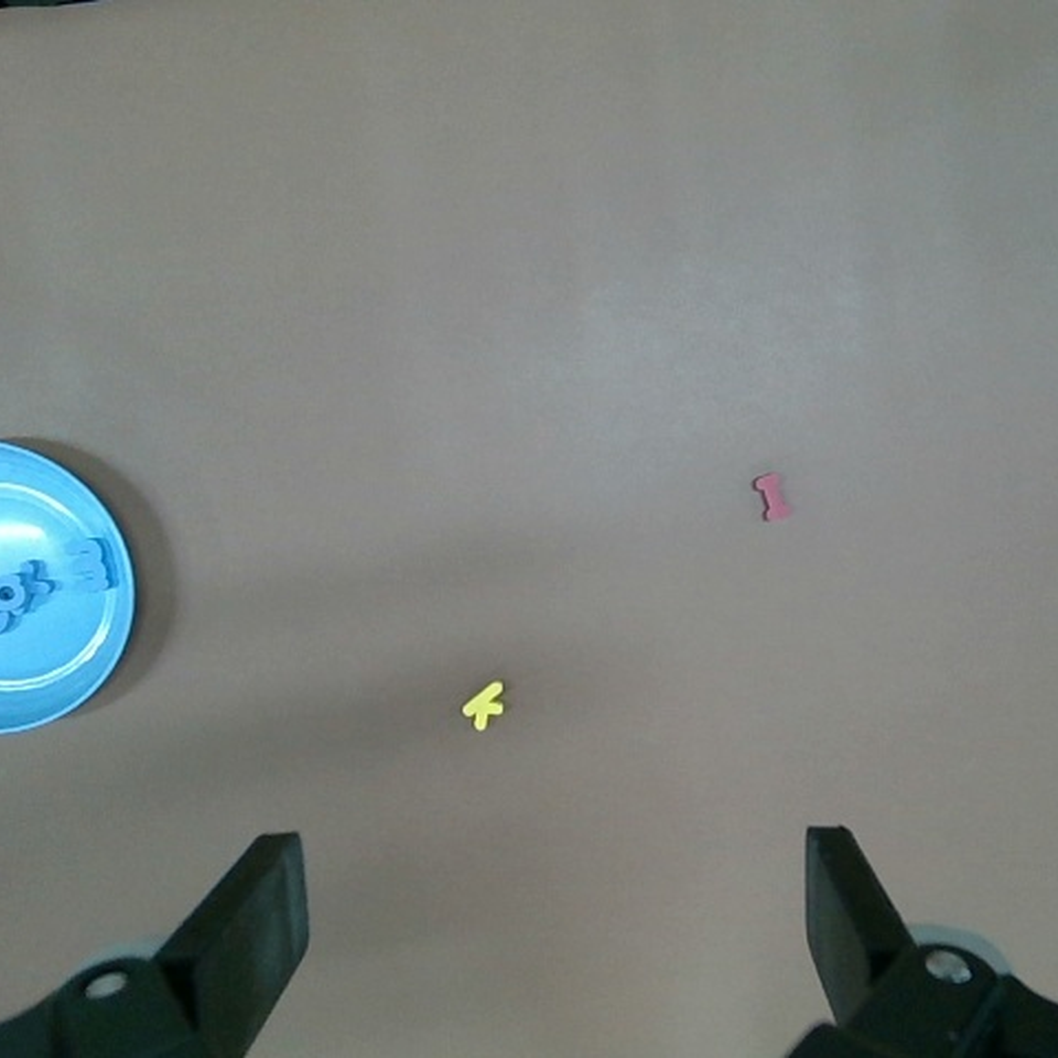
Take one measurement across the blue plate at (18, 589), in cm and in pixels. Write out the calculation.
Physical span ≈ 19.1 cm
Opposite edges: (18, 448), (18, 730)
Span in pixels = 730 - 448 = 282 px
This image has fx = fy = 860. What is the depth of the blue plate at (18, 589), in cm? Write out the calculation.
Distance from the camera = focal length · physical span / span in pixels = 860 · 19.1 / 282 = 58.2 cm
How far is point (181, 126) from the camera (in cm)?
55.7
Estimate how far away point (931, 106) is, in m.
0.582
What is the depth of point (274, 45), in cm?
55.5
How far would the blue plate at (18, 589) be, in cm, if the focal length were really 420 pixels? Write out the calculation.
Distance from the camera = focal length · physical span / span in pixels = 420 · 19.1 / 282 = 28.4 cm
